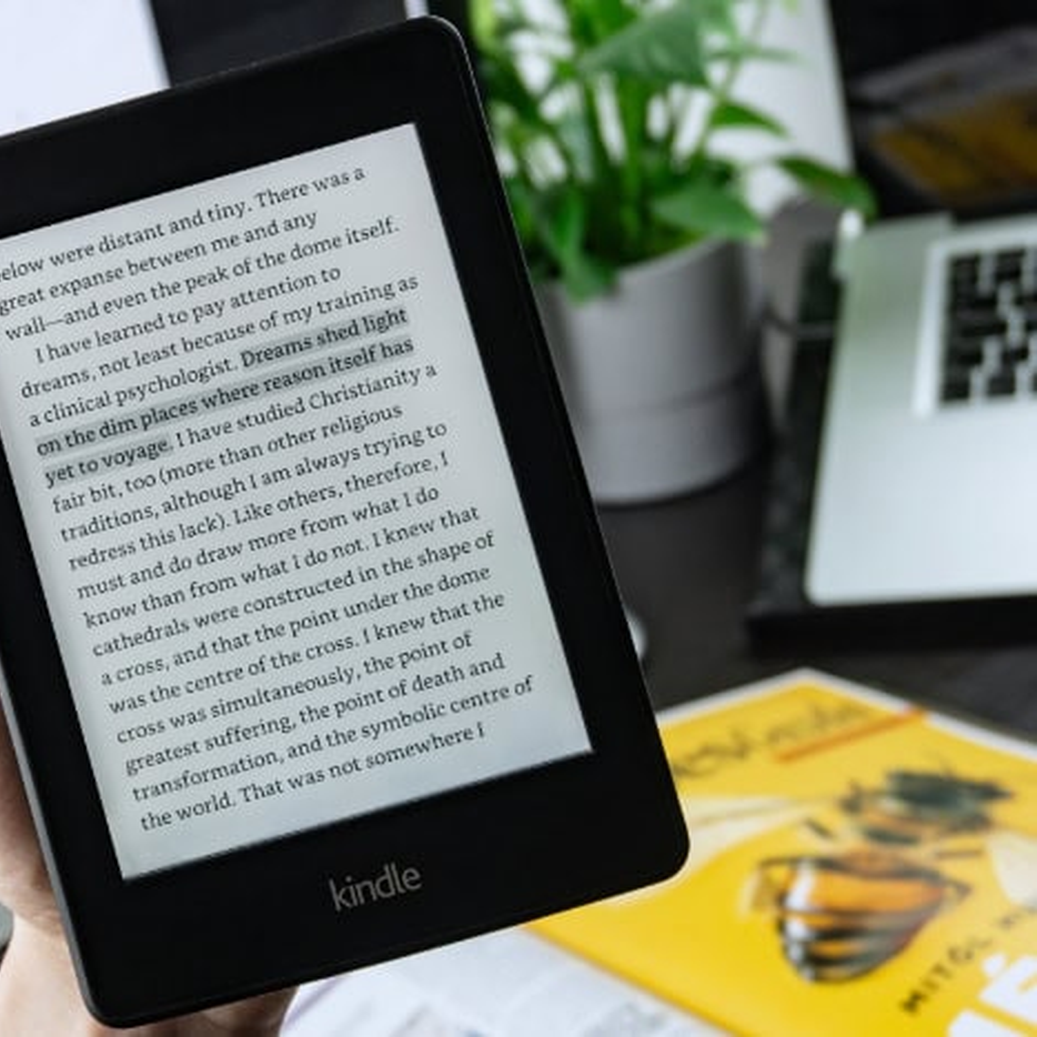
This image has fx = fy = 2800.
Question: Let me know the depth of the e-reader bezel. Report lengths in millimeters.
Answer: 531

